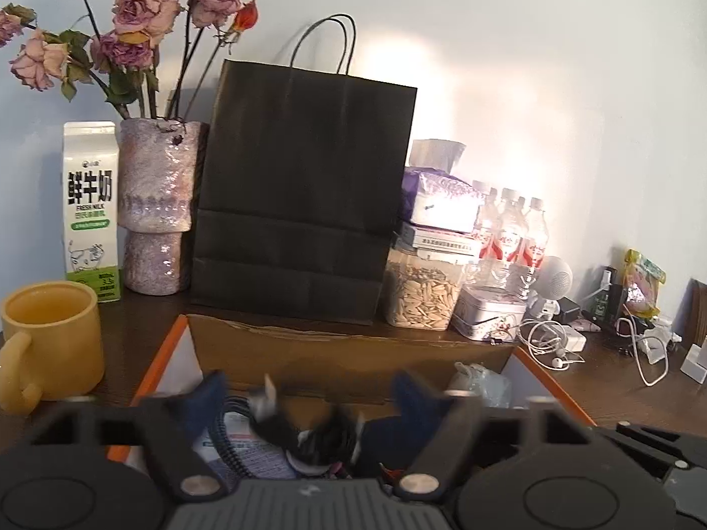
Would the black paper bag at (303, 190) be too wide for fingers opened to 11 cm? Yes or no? Yes
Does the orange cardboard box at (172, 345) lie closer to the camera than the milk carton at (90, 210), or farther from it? closer
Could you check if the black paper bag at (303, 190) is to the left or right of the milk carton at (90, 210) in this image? right
